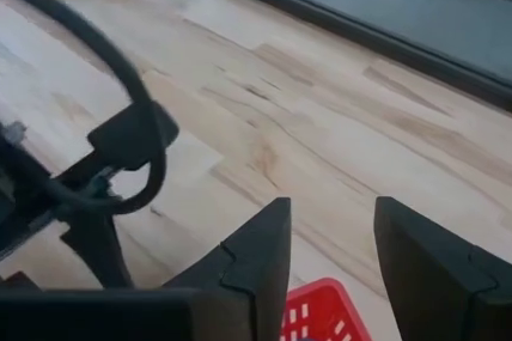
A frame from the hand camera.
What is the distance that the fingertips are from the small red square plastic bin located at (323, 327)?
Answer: 5.3 inches, roughly.
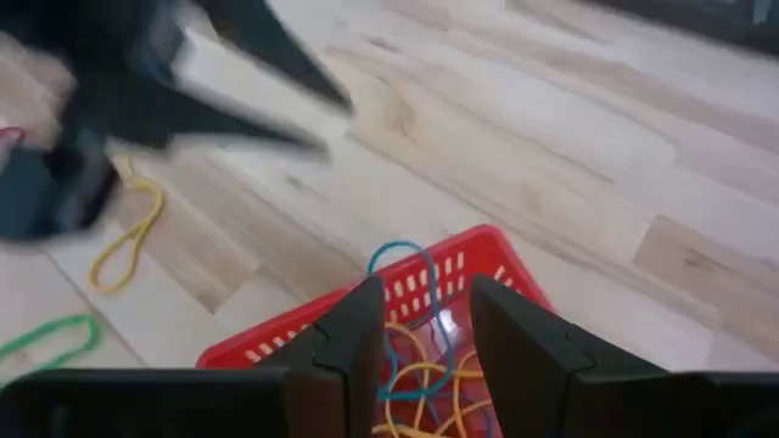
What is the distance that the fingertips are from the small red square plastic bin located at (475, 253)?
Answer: 3.8 inches, roughly.
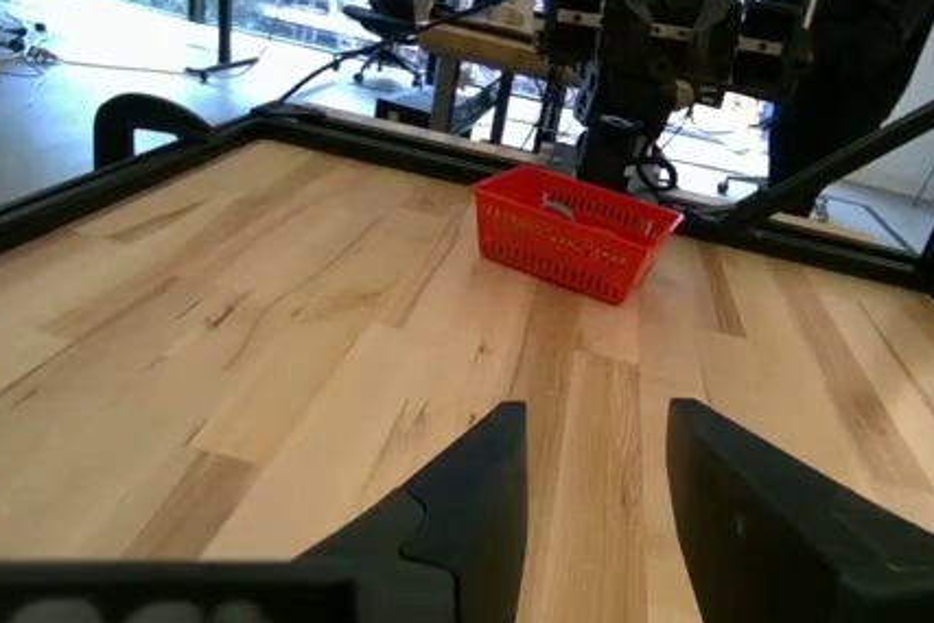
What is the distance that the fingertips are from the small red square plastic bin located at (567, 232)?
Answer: 17.0 inches, roughly.
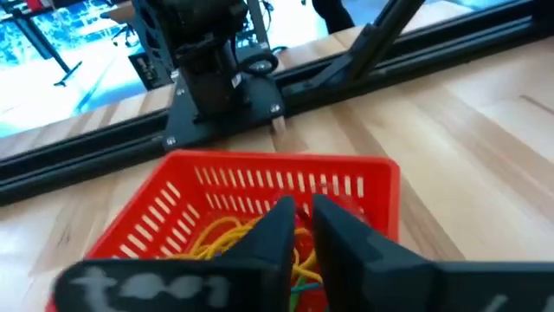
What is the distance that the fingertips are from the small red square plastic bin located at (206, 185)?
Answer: 4.4 inches, roughly.
